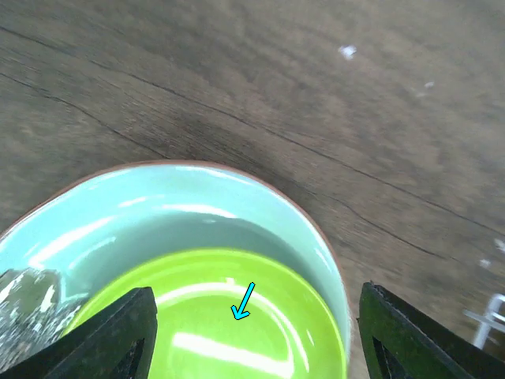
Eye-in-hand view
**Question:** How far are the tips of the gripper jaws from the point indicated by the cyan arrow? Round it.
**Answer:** Roughly 3 inches.

